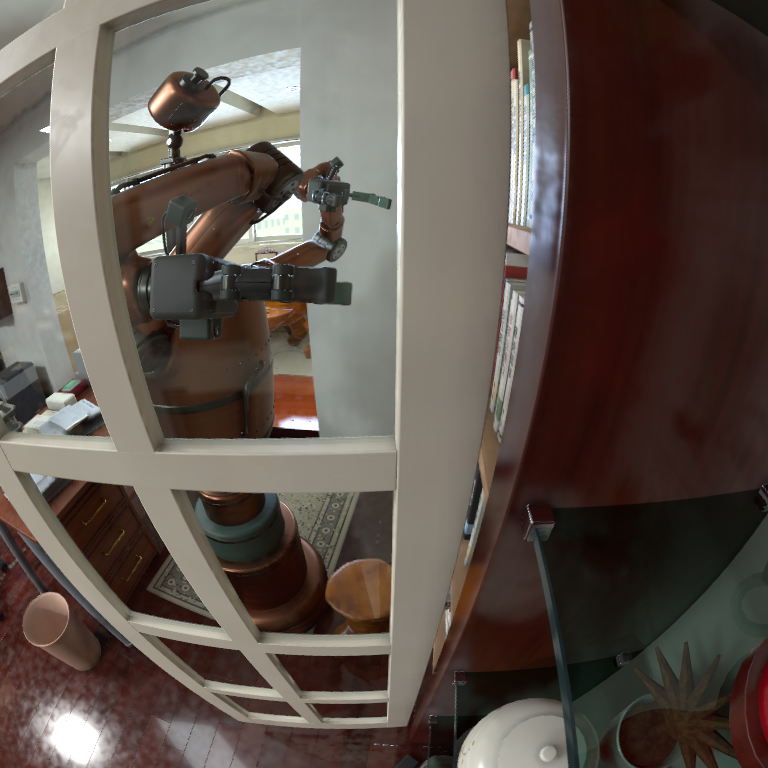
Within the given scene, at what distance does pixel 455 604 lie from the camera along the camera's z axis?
0.582 meters

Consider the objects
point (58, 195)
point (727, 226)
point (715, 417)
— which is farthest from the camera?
point (715, 417)

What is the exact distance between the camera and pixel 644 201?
0.441ft

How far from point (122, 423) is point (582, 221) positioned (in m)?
0.322

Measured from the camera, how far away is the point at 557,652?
0.139m

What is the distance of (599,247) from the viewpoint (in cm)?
15.0

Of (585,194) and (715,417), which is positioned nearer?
(585,194)

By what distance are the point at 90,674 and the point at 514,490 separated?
6.072ft

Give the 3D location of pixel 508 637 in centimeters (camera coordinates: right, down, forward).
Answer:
(14.1, 28.7, 33.2)

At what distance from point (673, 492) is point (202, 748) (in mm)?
1557

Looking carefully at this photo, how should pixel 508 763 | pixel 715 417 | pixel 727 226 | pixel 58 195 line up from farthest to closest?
pixel 508 763, pixel 715 417, pixel 58 195, pixel 727 226

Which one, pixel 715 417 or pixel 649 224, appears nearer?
pixel 649 224

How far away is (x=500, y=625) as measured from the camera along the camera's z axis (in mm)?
317

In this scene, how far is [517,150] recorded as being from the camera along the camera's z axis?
0.382m

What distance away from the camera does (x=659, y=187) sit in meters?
0.129

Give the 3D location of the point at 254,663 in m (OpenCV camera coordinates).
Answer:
(-0.210, 0.454, 0.451)

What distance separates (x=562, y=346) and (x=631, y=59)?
0.529 feet

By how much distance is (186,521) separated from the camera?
28.1 cm

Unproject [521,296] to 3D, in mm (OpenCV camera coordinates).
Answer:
(163, -104, 409)

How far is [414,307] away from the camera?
0.207 metres

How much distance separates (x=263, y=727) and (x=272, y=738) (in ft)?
0.179

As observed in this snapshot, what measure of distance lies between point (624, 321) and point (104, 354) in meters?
0.323

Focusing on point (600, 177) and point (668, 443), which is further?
point (668, 443)
